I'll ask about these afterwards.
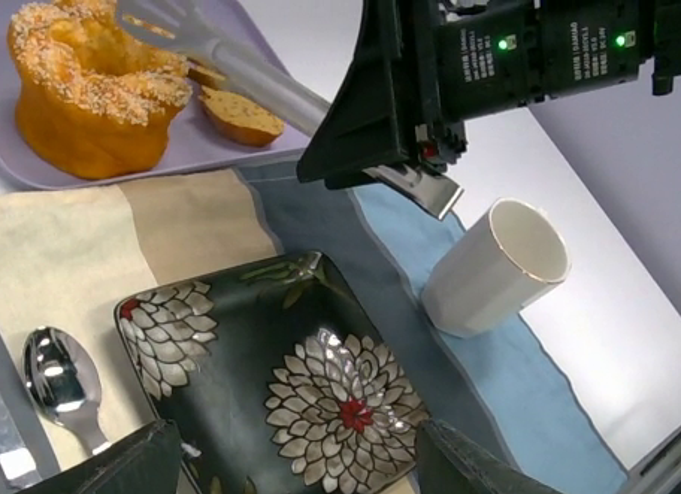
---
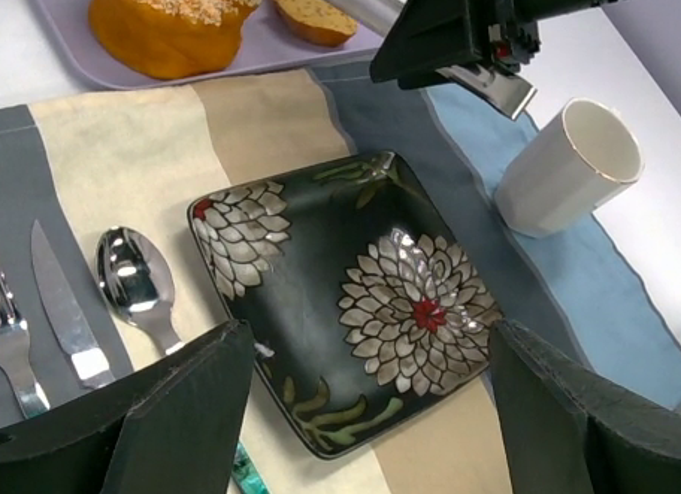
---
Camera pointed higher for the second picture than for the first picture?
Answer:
No.
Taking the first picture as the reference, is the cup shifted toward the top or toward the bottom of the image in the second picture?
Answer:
Toward the top.
